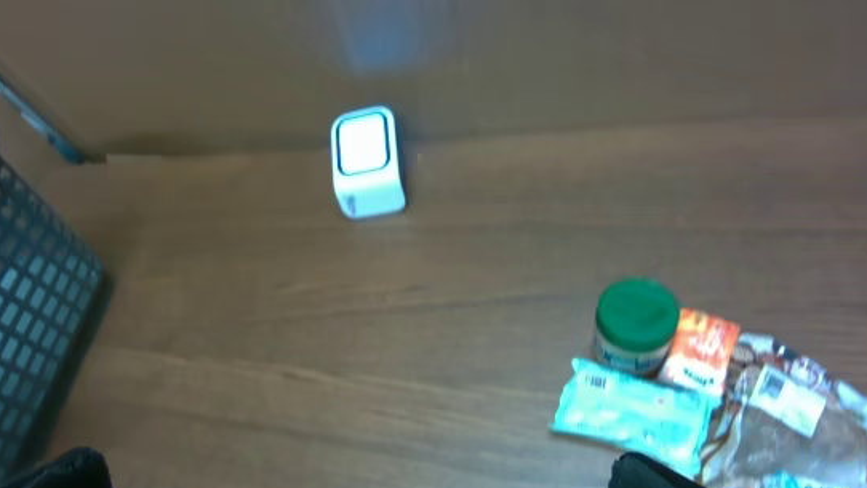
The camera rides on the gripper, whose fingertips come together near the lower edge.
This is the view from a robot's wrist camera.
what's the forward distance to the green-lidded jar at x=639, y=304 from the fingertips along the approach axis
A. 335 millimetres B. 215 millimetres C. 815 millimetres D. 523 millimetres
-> A.
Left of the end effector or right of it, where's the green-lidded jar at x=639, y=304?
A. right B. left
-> A.
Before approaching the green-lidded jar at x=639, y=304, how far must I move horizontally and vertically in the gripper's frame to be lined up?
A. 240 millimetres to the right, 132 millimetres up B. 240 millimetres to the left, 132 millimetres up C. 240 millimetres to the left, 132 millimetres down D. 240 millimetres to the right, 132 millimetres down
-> D.
